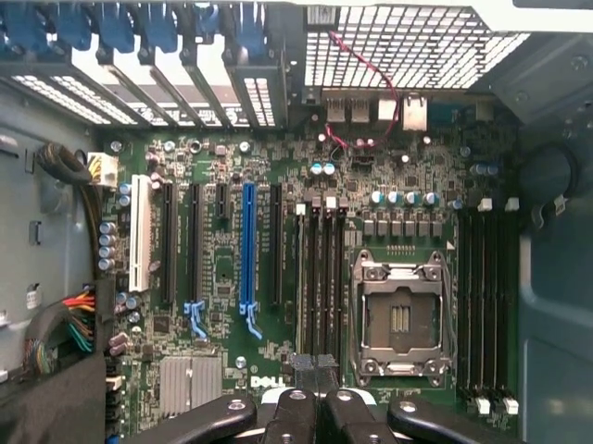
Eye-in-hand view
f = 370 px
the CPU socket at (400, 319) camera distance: 27.7 centimeters
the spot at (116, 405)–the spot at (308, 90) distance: 27.3 centimeters
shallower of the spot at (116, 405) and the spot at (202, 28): the spot at (202, 28)
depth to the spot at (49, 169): 21.9 centimeters
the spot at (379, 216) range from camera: 28.1 centimeters
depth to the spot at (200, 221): 27.7 centimeters
